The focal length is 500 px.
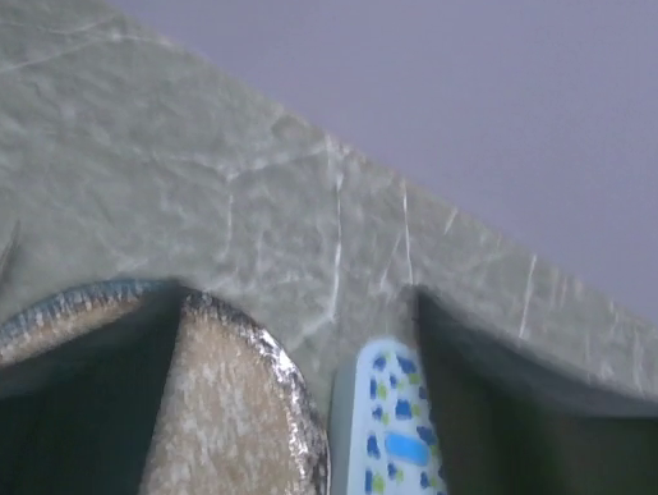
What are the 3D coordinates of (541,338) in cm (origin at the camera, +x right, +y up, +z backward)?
(27.5, -11.8, -65.7)

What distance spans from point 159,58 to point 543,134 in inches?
18.56

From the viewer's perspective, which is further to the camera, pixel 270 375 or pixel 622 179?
pixel 622 179

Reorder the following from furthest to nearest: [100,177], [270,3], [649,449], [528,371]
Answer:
[270,3] > [100,177] > [528,371] > [649,449]

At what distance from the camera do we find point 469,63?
1.846 feet

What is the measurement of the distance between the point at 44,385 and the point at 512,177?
0.67 m

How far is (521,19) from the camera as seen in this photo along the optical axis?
51.7 centimetres

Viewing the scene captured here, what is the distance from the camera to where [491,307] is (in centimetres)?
63.9

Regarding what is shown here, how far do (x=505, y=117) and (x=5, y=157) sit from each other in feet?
1.74

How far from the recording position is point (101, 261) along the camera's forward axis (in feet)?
1.35

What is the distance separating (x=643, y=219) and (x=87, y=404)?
75.7 centimetres

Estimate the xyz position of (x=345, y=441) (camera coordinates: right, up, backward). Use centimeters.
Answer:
(1.3, -15.2, -39.6)

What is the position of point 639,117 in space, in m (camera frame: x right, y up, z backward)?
(0.355, 0.149, -0.570)

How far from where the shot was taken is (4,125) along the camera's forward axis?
0.43 meters

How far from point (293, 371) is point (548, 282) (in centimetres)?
47.1

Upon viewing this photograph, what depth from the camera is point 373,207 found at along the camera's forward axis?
626mm

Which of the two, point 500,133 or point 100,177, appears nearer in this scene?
point 100,177

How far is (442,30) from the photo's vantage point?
54.2cm

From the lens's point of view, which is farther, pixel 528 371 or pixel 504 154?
pixel 504 154

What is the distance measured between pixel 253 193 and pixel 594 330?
1.752 feet

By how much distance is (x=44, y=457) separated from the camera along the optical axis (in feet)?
0.22

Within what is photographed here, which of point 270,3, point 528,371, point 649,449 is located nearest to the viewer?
point 649,449

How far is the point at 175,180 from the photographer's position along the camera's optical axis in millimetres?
495
